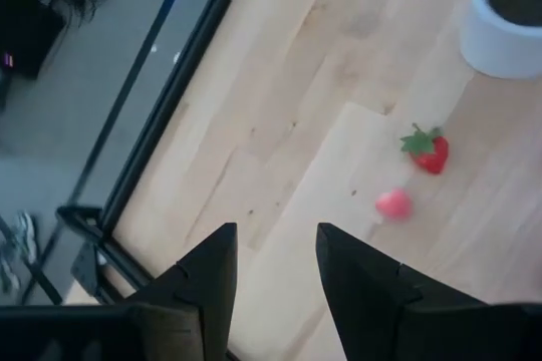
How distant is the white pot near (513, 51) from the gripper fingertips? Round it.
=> around 27 cm
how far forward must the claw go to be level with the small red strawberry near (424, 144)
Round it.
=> around 18 cm
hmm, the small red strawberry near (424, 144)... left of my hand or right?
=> right
